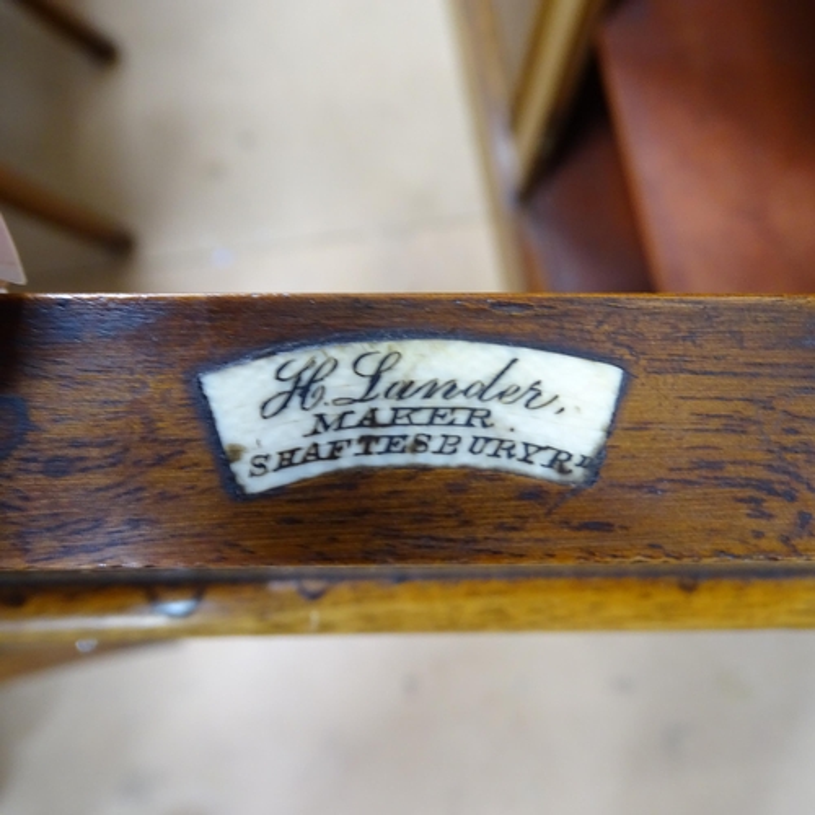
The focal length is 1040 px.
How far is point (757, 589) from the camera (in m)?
0.12
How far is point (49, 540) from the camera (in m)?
0.10
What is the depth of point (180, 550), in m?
0.10
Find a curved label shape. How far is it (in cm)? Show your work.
Position in the image: (413, 411)
Edge pixels: (214, 414), (615, 405)
Span in pixels = √((615 − 214)² + (414 − 405)²) = 401 px
Actual span ≈ 4.0 cm
Depth = focal length × actual span / span in pixels = 1040 × 4.0 / 401 = 10.4 cm
